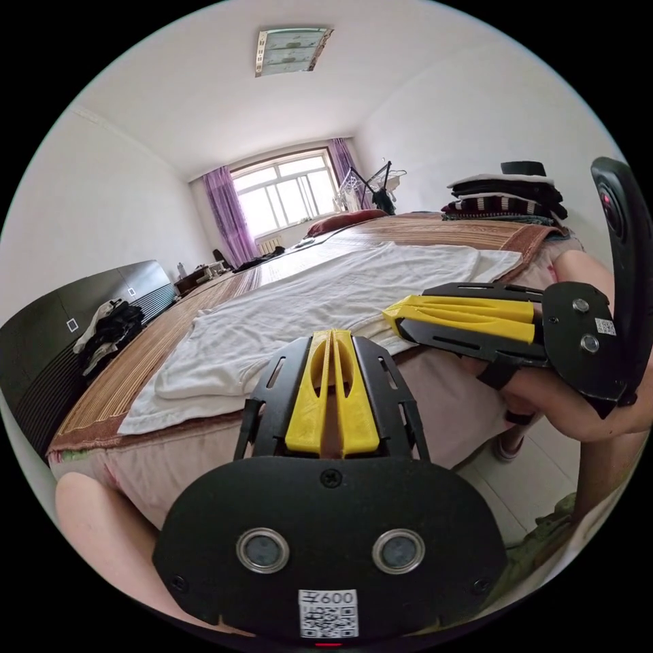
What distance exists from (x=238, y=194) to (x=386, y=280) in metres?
5.046

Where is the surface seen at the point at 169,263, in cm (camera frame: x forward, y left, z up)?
(219.1, 241.6, 103.5)

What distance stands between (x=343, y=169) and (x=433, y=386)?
5.244 m

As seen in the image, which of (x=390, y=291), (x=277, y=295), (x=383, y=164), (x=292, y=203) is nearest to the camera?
(x=390, y=291)

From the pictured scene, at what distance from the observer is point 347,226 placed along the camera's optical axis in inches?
63.01

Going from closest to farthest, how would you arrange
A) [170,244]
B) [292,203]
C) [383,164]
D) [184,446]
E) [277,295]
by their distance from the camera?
[184,446] → [277,295] → [170,244] → [383,164] → [292,203]

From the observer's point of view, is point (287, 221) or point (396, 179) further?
point (287, 221)

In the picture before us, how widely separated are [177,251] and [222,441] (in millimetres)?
3633

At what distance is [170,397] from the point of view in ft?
0.606

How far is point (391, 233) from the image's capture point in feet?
2.342

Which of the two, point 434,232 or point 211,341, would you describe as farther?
point 434,232

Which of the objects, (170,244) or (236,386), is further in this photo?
(170,244)

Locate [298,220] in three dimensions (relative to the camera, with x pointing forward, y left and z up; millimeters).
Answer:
(4255, 771, 2749)

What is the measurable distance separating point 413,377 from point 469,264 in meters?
0.236

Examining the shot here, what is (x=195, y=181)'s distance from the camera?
293.0 centimetres

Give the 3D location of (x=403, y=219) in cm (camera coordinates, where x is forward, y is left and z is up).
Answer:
(103.9, -46.2, 71.0)

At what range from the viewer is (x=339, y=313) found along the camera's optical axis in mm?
283

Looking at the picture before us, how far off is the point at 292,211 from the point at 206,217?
206.0 cm

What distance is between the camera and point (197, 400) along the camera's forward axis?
17.4 centimetres

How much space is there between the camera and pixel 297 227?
4.238 meters

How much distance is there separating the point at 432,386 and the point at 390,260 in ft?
1.148

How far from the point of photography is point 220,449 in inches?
5.61

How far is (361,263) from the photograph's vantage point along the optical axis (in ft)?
1.524
